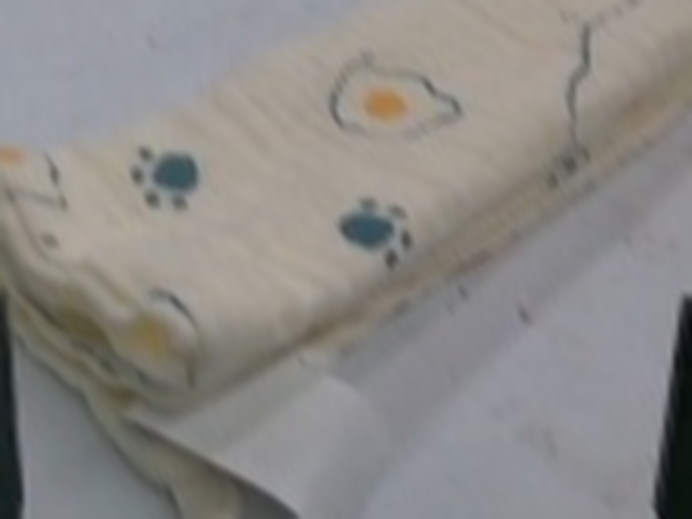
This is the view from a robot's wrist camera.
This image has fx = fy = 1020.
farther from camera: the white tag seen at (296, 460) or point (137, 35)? Point (137, 35) is further.
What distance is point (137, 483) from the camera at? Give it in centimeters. 18.4 cm.
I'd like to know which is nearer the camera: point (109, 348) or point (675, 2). Closer: point (109, 348)
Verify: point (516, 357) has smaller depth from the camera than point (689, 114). Yes
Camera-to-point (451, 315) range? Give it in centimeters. It's roughly 22.4 cm from the lens.
